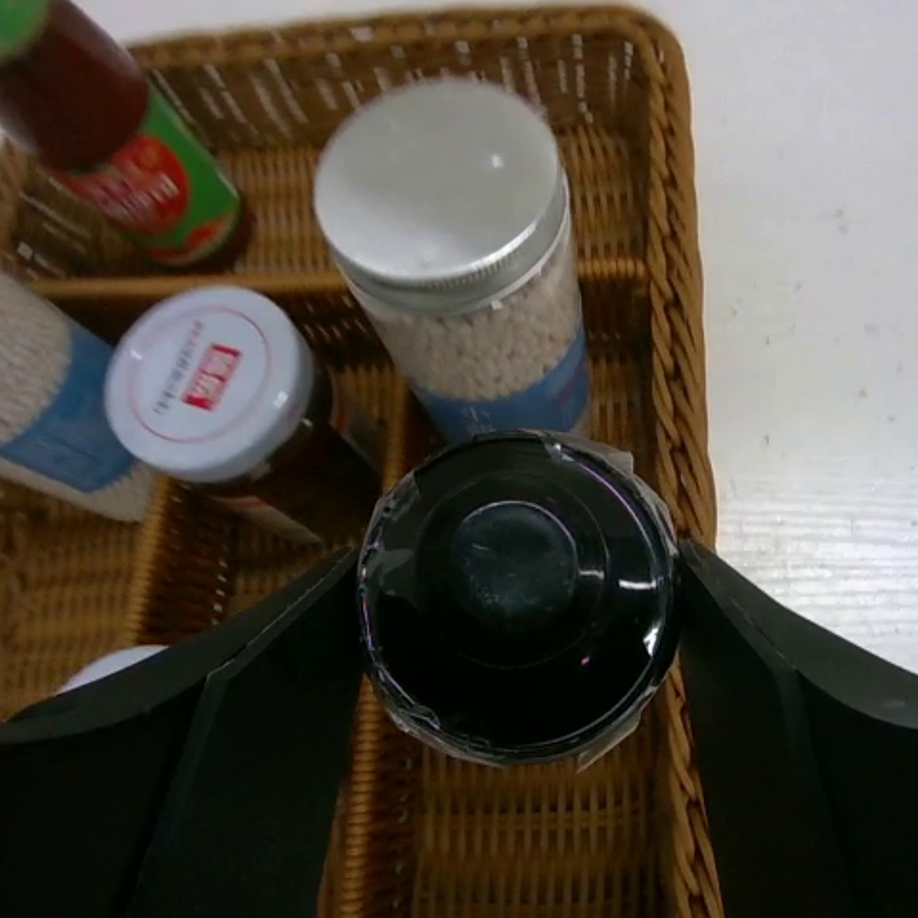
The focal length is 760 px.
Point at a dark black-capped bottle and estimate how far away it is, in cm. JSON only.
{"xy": [519, 626], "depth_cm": 12.1}
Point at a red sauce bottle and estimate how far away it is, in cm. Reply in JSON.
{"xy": [52, 77], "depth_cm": 24.4}
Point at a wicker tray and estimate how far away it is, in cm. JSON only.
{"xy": [43, 584], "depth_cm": 30.9}
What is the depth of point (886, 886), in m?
0.062
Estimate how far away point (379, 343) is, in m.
0.323
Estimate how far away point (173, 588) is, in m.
0.264
